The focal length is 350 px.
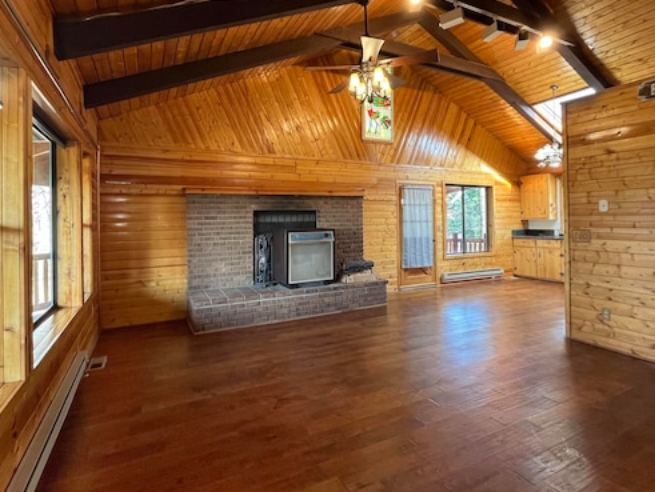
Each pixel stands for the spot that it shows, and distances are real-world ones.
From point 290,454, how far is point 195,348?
219 cm

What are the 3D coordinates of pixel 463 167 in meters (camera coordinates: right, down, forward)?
(3.08, -1.82, 7.99)

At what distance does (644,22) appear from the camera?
364 cm

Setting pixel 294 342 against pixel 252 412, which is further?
pixel 294 342

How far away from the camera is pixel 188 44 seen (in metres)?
3.20

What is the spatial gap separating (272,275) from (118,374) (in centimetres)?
266

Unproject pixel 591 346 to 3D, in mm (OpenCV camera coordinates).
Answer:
(3026, 1124, 4273)

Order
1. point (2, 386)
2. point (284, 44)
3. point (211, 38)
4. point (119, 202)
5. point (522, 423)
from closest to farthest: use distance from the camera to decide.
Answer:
1. point (2, 386)
2. point (522, 423)
3. point (211, 38)
4. point (284, 44)
5. point (119, 202)

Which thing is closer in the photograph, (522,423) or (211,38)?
(522,423)

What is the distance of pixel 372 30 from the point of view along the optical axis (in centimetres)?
464

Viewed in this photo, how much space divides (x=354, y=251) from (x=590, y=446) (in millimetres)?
4389

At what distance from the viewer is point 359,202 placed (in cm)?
654

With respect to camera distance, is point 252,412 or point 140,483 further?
point 252,412

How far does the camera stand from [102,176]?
15.1 feet

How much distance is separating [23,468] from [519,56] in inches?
288

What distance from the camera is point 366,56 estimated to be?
3604 millimetres

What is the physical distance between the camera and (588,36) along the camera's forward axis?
401 centimetres

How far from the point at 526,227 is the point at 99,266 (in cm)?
919

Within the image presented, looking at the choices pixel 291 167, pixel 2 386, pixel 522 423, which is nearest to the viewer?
pixel 2 386

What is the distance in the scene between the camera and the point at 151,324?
5.00m

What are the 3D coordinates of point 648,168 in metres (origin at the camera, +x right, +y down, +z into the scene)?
(3.32, -0.82, 3.71)

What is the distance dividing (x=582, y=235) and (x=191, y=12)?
4.76 m

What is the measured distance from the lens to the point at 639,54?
3756mm
